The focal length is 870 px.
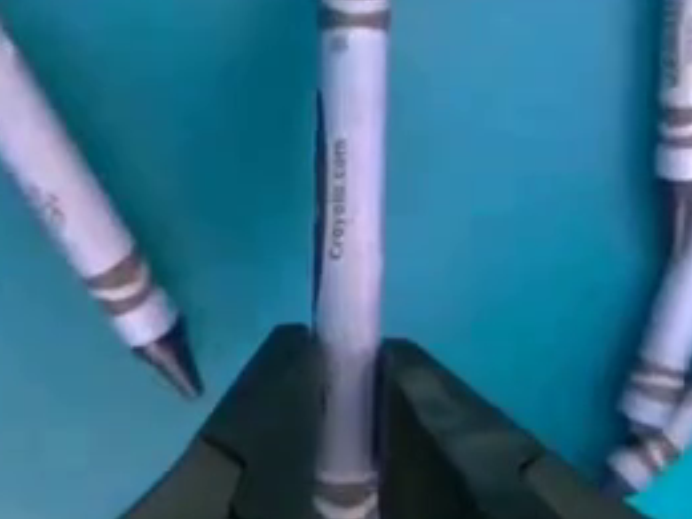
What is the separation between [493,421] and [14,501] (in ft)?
0.238

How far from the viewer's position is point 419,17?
0.112 metres

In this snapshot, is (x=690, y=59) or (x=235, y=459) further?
(x=690, y=59)

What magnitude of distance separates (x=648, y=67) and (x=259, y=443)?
3.40 inches

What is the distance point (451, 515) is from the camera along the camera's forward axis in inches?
2.99

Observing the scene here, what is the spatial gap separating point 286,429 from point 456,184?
0.189 feet

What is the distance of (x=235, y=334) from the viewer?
120mm

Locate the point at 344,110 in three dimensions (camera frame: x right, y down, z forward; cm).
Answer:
(0.0, -1.7, 9.8)

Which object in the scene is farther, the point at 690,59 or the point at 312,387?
the point at 690,59

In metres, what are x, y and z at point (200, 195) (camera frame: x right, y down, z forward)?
(-0.019, -0.008, 0.110)

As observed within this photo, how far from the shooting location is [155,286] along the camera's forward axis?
0.352ft

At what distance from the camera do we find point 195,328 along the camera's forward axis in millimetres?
117

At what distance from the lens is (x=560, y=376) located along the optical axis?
5.70 inches

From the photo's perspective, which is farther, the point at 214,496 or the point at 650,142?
the point at 650,142

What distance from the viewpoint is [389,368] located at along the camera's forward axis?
9.3 cm

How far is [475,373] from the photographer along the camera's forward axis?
0.138m

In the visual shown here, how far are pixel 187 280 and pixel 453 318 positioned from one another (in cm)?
4.2

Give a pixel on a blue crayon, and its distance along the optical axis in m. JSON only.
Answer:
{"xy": [344, 147], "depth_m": 0.098}
